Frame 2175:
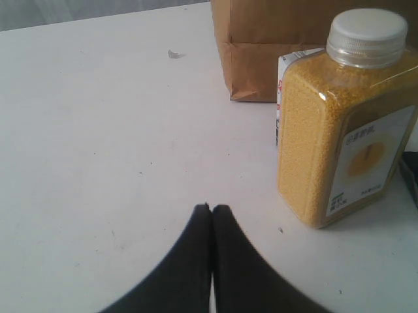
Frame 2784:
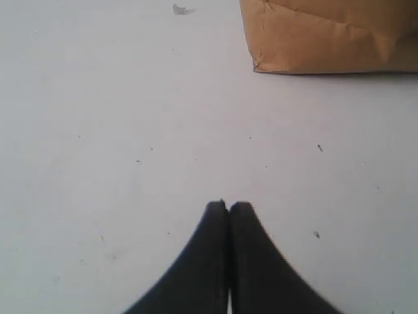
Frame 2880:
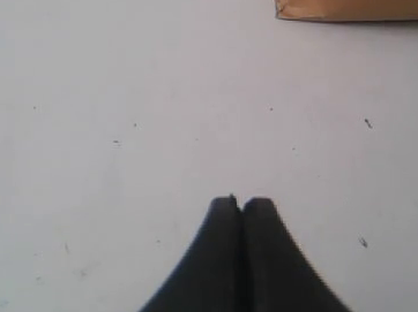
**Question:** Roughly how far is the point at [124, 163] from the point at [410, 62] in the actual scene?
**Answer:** 6.5 in

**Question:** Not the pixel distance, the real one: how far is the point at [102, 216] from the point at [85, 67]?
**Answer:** 4.6 in

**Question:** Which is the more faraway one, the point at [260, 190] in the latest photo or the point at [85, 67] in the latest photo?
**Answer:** the point at [85, 67] in the latest photo

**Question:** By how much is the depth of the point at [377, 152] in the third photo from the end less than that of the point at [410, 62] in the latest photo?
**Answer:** 4.5 in

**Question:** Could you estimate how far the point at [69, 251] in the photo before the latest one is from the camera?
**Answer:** 9.7 in

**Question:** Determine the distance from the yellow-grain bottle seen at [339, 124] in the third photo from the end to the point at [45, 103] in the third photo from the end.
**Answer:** 14.1 in

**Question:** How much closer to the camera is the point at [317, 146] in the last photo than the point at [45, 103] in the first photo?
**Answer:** 5.0 in

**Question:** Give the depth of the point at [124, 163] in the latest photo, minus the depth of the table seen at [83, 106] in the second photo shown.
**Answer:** -2.6 in

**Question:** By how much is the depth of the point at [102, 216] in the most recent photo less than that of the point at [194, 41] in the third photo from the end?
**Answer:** 9.6 in

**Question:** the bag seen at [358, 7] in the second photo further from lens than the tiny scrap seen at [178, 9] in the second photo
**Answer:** no

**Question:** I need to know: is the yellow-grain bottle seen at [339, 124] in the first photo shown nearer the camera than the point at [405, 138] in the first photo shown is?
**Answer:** yes

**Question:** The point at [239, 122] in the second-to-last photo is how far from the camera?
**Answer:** 12.2 in

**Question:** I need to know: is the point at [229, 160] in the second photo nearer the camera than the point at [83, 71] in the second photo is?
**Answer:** yes

